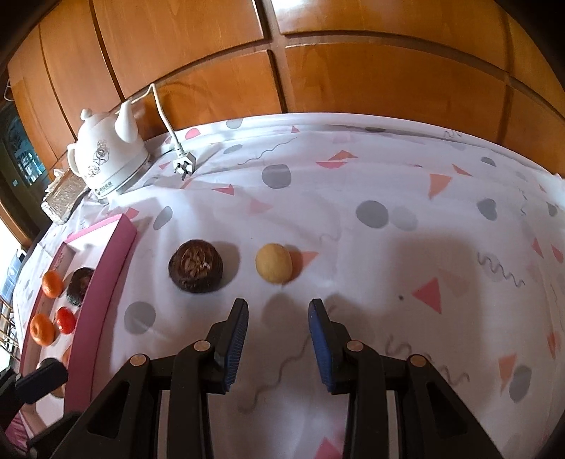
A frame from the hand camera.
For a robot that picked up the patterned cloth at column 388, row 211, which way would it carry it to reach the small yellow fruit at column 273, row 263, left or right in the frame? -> Left
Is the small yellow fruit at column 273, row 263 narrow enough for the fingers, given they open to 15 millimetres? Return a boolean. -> False
